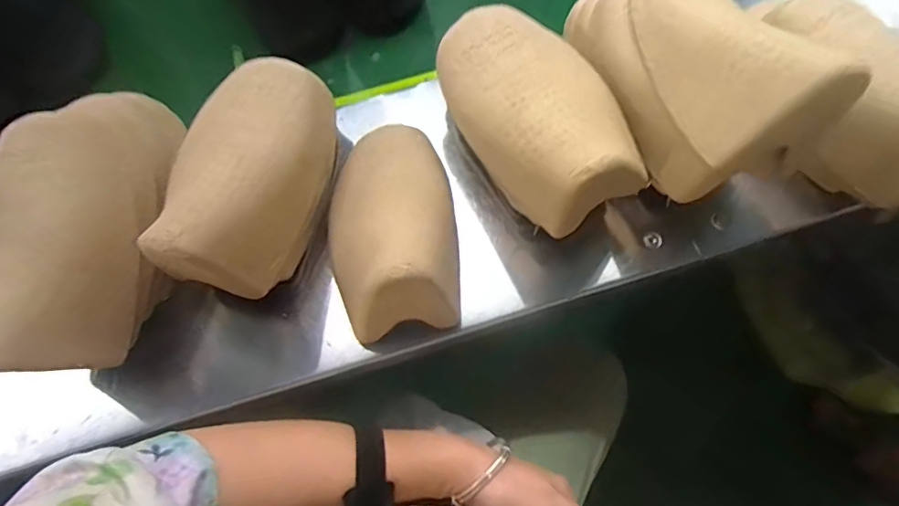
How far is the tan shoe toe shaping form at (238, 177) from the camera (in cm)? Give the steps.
Edges: (303, 67), (204, 283)
Physical size ≈ 17.0 cm
Apparent size = √((303 − 204)² + (283 − 67)²) = 238 px
Focal length ≈ 510 px
Distance from the camera = focal length × physical size / apparent size = 510 × 17.0 / 238 = 36.4 cm
